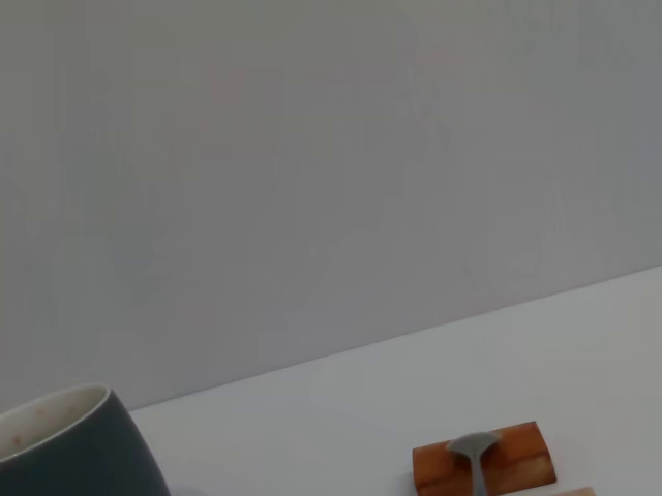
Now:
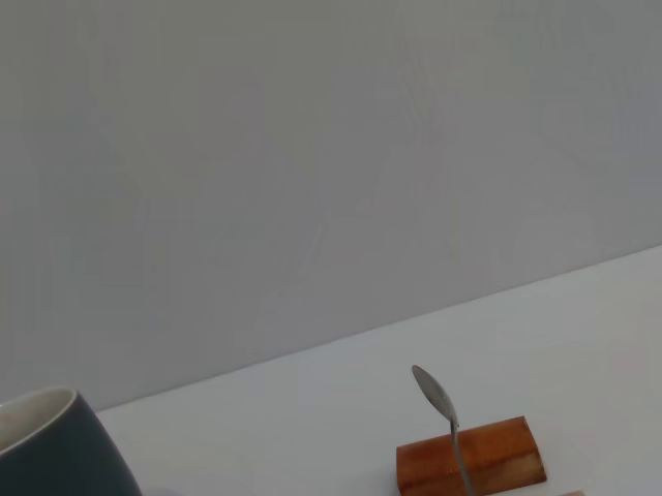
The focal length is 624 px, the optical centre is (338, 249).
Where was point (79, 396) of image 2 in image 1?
[112, 393]
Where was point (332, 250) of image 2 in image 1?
[349, 260]
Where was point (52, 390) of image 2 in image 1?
[85, 387]
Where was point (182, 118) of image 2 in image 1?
[208, 131]
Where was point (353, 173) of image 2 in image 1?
[371, 186]
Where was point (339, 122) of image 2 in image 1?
[359, 137]
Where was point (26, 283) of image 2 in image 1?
[54, 288]
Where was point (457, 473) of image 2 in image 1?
[471, 473]
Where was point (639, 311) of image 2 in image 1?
[649, 323]
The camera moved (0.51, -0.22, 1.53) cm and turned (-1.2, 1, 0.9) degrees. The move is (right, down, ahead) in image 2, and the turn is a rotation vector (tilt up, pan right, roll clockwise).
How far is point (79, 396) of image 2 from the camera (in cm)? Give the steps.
Match in image 1: (112, 393)
Lens distortion: small
Corrected for the turn = (112, 393) rotated by (1.2, -1, -0.9) degrees = (103, 384)
Shift in x = 103 - 79 = 24 px
Pixels from centre = 103 - 338 = -235 px
Depth = (focal length * move right - pixels from centre * move ahead) / shift = (624 * 0.51 - (-235) * 1.53) / 24 = (318.24 - (-359.55)) / 24 = 677.79 / 24 = 28.2 cm
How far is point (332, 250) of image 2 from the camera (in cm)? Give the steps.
Match in image 1: (349, 260)
Lens distortion: small
Corrected for the turn = (349, 260) rotated by (1.2, -1, -0.9) degrees = (338, 247)
Shift in x = 338 - 332 = 6 px, too small to triangulate
Depth by eye ≈ 47.8 cm
